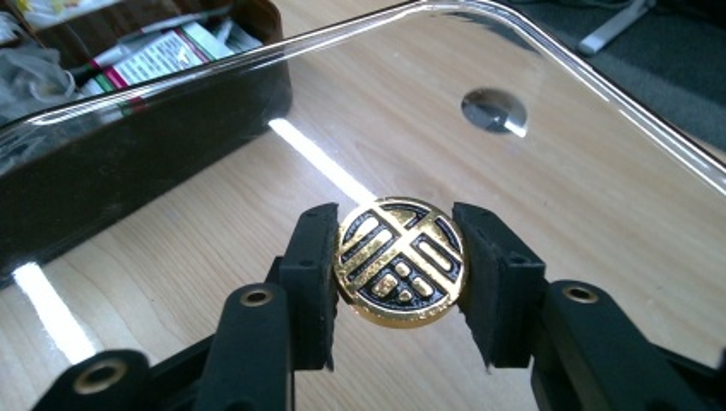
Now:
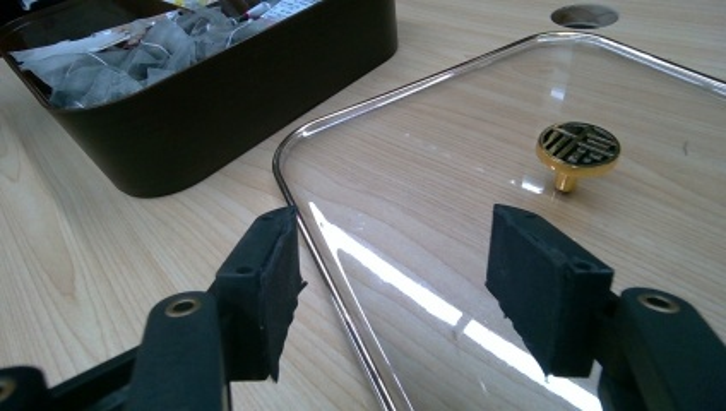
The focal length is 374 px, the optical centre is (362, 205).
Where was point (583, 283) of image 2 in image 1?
on the gripper
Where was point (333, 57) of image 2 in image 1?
[192, 143]
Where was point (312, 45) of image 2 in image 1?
[160, 139]
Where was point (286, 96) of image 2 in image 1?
[129, 191]
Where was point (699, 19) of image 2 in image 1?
[592, 147]
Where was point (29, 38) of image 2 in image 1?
out of view
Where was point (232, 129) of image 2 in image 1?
[52, 235]
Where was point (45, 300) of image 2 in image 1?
out of view
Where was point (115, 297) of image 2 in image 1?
out of view
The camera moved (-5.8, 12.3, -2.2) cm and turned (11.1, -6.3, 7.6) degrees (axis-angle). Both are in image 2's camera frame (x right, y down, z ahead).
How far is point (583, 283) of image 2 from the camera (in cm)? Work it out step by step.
Match in image 1: it moves with the camera, so can't triangulate
Estimated depth: about 6.7 cm
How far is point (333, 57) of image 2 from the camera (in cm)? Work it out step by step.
Match in image 1: (192, 143)
Lens distortion: small
With the camera's turn undone = (192, 143) rotated by (-11.1, 6.3, -7.6) degrees = (239, 236)
Parallax in y = 236 - 57 = 179 px
Pixels from centre = 236 - 205 = 31 px
Depth = (focal length * move down - pixels from centre * move ahead) / parallax = (374 * 12.3 - 31 * (-2.2)) / 179 = (4600.2 - (-68.2)) / 179 = 4668.4 / 179 = 26.1 cm
